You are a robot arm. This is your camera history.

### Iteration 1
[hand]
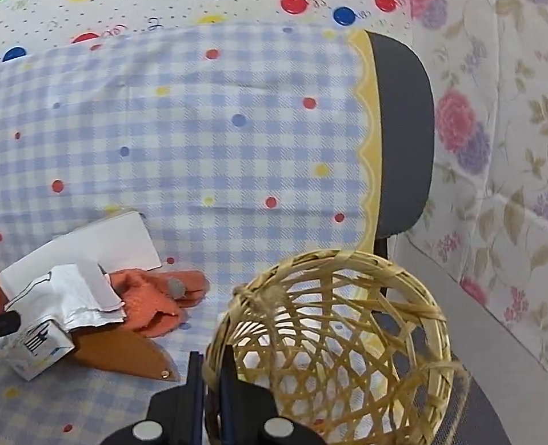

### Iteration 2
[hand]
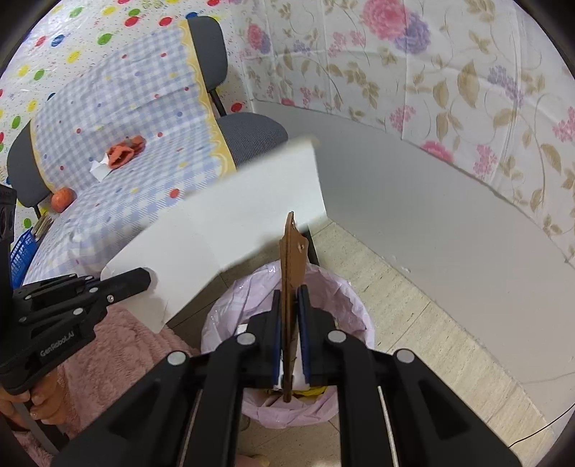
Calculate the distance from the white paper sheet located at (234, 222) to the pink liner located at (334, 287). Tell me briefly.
It comes to 0.235 m.
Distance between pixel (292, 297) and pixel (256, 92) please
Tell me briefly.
Straight line: 0.881 m.
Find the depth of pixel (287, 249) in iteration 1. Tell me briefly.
Estimated at 0.426 m.
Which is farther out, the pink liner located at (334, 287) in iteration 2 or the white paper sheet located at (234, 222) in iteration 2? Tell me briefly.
The farther one is the pink liner.
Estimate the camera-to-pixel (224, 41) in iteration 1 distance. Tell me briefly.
About 0.383 m.
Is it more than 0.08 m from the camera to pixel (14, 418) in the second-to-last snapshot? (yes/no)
yes
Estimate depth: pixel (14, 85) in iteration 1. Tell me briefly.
Around 0.339 m.
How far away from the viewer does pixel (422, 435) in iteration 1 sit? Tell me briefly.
Roughly 0.114 m.
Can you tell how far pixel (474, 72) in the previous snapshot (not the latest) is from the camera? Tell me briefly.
That's 0.490 m.
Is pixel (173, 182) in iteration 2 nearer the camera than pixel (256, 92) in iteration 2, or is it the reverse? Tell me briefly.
Pixel (173, 182) in iteration 2 is nearer the lens.
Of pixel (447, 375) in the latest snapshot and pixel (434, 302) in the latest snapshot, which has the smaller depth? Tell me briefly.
Going with pixel (447, 375) in the latest snapshot.
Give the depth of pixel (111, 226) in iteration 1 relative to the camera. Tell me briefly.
The depth is 0.379 m.
